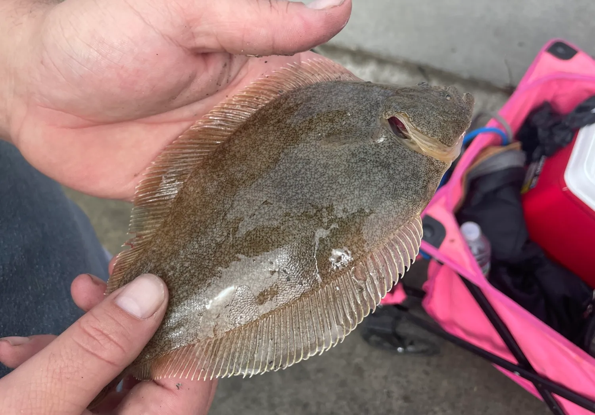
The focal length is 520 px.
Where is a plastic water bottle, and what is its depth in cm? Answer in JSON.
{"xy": [478, 244], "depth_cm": 101.8}
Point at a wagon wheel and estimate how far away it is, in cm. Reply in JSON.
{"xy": [397, 334], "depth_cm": 114.7}
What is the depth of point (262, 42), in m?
0.73
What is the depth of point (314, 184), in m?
0.69
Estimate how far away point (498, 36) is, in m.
1.40
